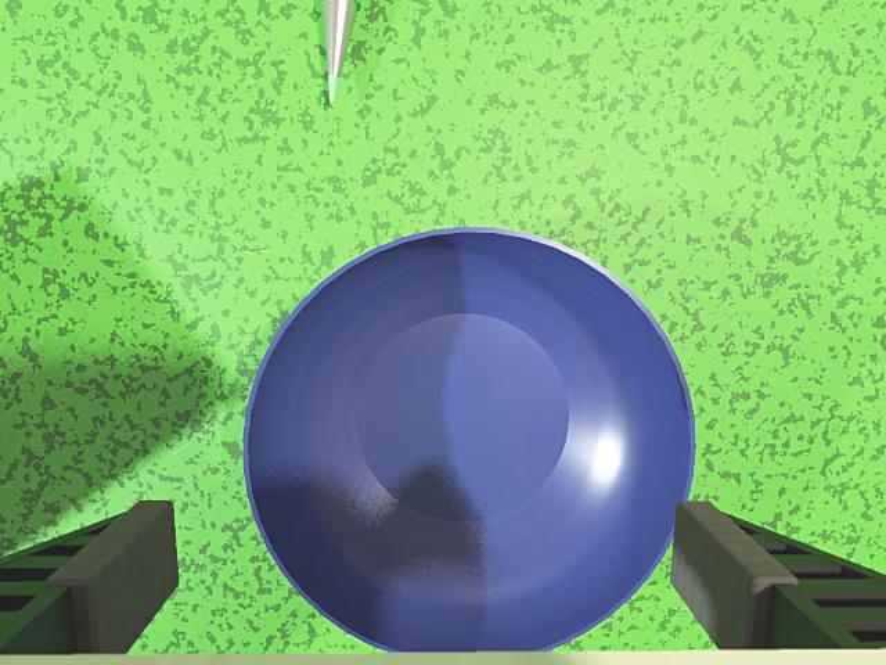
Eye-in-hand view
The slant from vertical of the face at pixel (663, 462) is 15 deg.
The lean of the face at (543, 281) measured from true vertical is 41 deg.
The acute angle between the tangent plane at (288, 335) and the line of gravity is 7 deg.
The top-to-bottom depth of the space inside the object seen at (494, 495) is 42 mm.
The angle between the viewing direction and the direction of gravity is 7 deg.
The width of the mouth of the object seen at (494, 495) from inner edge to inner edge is 139 mm.
